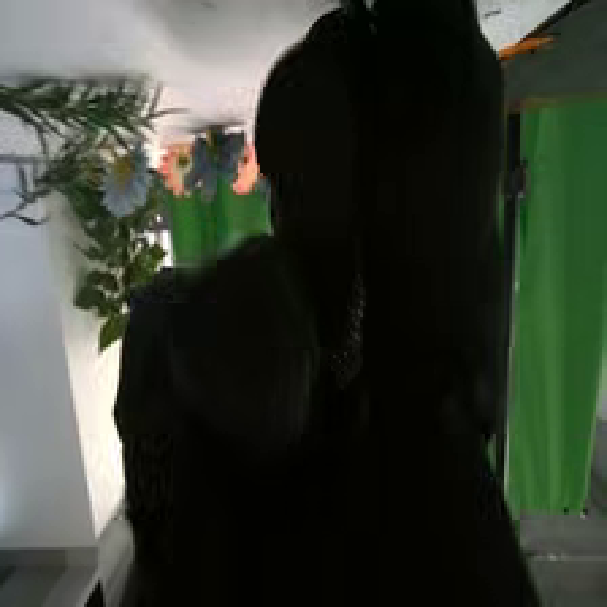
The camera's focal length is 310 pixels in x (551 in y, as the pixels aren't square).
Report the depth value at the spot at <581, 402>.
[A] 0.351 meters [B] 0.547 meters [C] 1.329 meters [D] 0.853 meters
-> [C]
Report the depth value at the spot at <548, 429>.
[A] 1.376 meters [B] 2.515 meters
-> [A]
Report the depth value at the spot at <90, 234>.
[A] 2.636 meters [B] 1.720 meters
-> [A]
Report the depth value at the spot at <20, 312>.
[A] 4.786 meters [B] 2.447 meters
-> [B]
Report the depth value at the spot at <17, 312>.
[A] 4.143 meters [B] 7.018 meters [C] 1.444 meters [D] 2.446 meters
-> [D]
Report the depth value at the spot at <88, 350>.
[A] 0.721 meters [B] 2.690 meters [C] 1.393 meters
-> [B]
